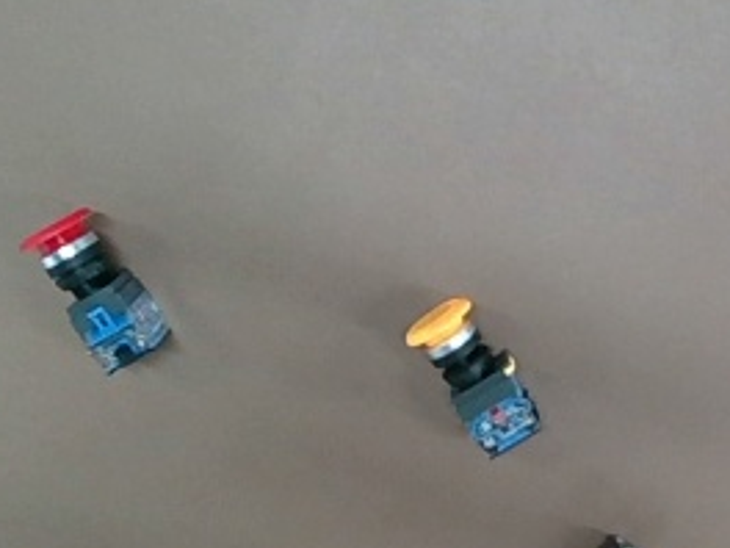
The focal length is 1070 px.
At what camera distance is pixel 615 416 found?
0.571 metres

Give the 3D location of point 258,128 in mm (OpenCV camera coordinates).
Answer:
(-52, -74, 568)

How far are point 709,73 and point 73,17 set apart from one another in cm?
32.1

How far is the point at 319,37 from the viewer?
0.557 metres

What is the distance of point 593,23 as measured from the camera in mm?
540

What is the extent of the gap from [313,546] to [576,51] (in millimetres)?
304

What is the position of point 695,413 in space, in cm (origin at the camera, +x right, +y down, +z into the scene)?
(18.1, 7.7, 56.6)

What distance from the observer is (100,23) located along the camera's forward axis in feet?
1.864

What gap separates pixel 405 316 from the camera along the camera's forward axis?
0.575 m

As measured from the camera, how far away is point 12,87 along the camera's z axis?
57.8cm

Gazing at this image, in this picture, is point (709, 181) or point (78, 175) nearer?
point (709, 181)

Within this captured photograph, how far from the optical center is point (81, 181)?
58.3cm

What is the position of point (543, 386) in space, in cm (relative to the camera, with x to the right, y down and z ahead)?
(9.7, 6.1, 57.3)

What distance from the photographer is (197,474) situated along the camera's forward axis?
0.602m

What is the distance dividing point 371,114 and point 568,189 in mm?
108

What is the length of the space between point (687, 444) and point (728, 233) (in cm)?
11.9

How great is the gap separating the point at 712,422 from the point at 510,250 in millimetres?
147

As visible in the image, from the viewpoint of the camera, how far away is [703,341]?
55.9cm

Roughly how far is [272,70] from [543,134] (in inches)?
5.55
